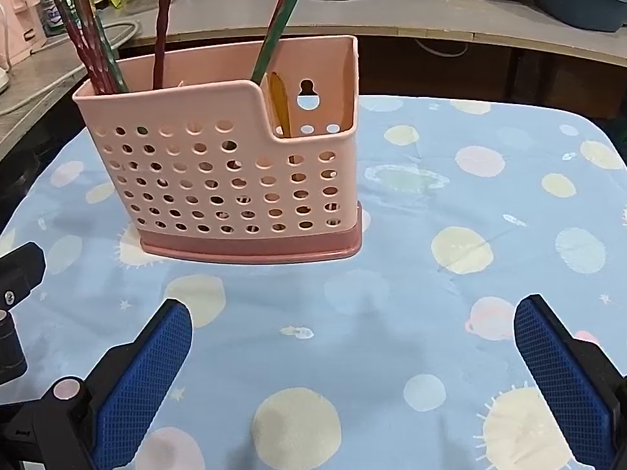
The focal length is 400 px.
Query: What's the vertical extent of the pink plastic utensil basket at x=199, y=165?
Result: 14.3 cm
